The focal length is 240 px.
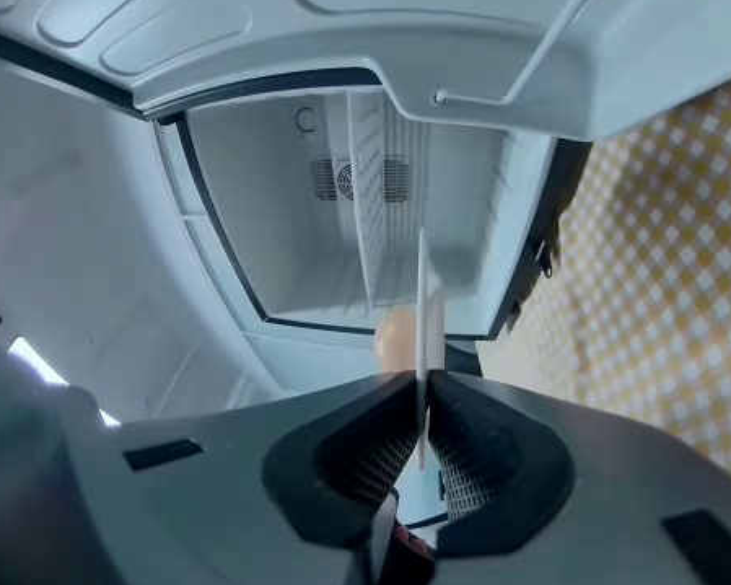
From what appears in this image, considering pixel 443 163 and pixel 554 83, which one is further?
pixel 443 163

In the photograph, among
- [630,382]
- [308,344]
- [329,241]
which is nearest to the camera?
[630,382]

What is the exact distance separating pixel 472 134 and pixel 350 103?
241 millimetres

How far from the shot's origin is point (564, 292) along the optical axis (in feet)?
0.75

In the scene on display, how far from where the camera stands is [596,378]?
16.6cm

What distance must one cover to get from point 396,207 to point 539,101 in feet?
1.33

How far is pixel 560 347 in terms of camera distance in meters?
0.23

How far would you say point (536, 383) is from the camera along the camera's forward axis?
0.29 metres

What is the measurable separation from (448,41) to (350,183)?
378 millimetres

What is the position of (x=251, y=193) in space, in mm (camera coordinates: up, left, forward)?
(150, 187, 369)

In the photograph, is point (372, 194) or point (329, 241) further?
point (329, 241)

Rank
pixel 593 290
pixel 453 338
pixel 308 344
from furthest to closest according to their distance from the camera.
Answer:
pixel 308 344, pixel 453 338, pixel 593 290

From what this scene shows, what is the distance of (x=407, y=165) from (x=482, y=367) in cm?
50.8

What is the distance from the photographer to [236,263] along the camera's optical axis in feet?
1.28

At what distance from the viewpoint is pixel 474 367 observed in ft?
3.67

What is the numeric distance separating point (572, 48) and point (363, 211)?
29.0cm

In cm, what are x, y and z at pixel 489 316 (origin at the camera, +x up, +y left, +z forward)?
(-4.5, -20.0, 37.1)

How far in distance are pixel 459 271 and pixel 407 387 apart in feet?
1.45

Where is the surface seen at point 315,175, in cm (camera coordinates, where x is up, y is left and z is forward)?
(23.0, 10.9, 46.5)

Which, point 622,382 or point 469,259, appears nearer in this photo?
point 622,382

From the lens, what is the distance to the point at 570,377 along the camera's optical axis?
21.0 centimetres

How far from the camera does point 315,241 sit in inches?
22.59

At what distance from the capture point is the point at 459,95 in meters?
0.09
